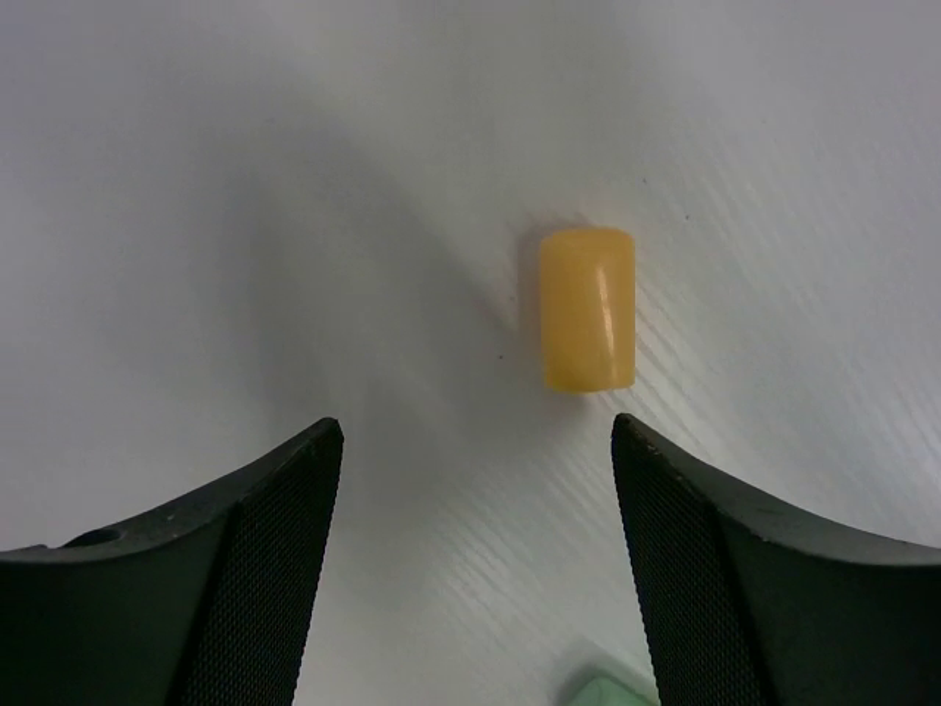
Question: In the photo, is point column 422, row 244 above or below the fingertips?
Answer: above

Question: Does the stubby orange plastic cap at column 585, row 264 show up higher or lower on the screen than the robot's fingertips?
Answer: higher

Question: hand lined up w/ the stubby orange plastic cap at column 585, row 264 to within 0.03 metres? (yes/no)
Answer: no

